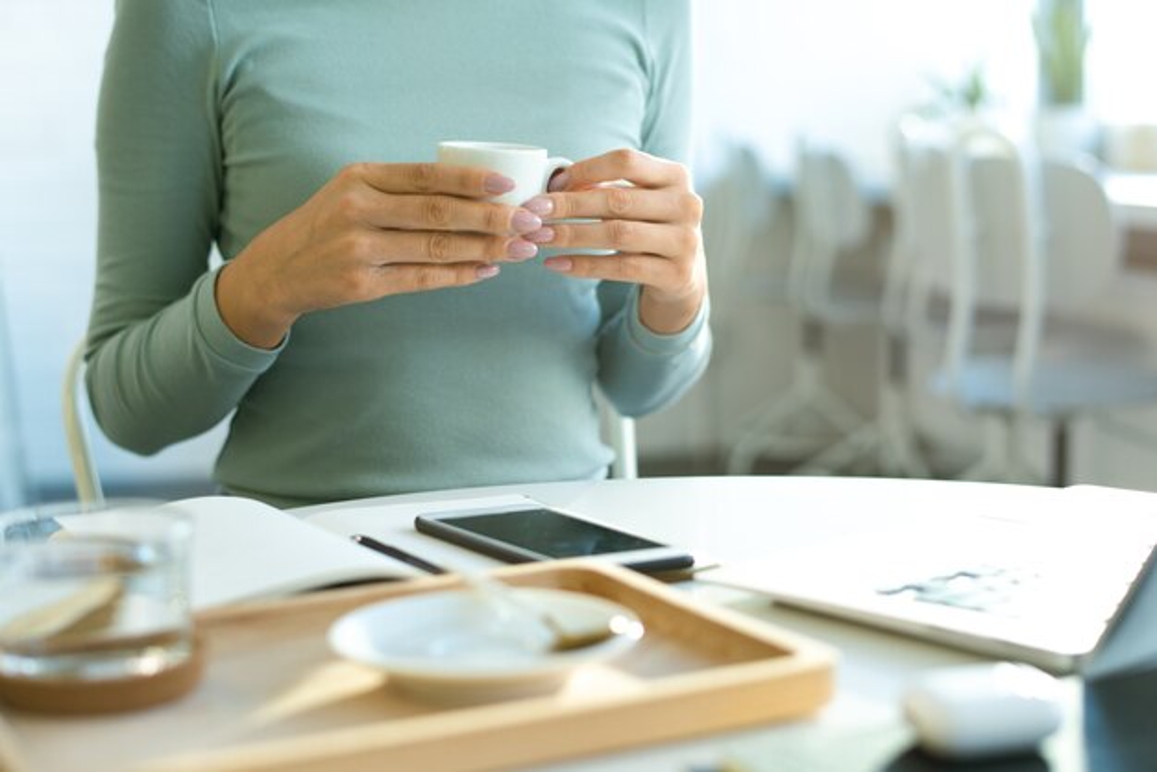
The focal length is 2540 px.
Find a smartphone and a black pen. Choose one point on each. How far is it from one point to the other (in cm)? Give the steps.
Smartphone: at (548, 536), depth ~ 140.3 cm
Black pen: at (398, 554), depth ~ 137.9 cm
Offset in the image plane ~ 8.2 cm
Depth offset = 140.3 - 137.9 = 2.4 cm
Distance = sqrt(offset in the image plane**2 + depth offset**2) = sqrt(8.2**2 + 2.4**2) = 8.5 cm
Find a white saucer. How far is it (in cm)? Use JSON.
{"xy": [477, 643], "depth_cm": 114.9}
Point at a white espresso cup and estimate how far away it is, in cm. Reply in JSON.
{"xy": [507, 165], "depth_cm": 150.5}
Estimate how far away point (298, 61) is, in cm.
180.1
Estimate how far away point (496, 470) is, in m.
1.780
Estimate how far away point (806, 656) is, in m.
1.124
